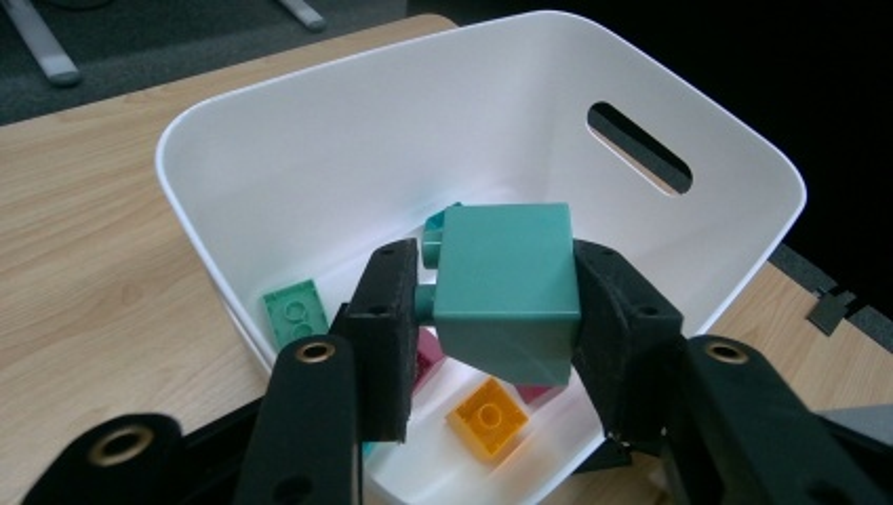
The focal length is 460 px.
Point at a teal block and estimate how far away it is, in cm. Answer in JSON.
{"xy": [295, 312], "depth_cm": 26.2}
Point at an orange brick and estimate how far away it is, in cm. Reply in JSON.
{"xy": [487, 417], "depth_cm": 25.3}
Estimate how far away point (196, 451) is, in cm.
6.0
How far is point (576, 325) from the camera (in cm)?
9.0
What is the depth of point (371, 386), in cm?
7.6
